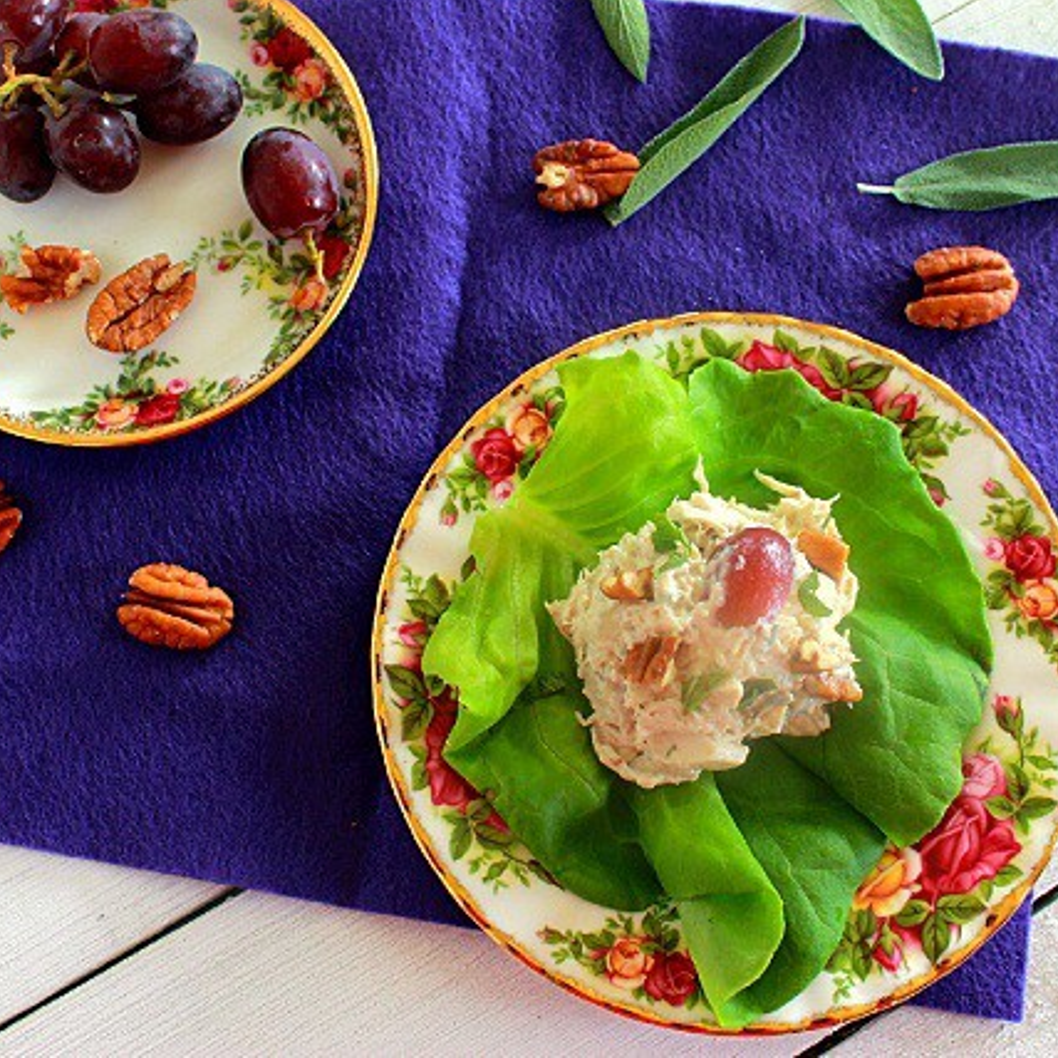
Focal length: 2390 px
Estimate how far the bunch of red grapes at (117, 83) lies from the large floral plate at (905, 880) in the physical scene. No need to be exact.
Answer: 26 centimeters
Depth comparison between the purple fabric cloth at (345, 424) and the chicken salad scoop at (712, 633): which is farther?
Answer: the purple fabric cloth
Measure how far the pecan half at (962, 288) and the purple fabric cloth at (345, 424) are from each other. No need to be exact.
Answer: 16 centimeters
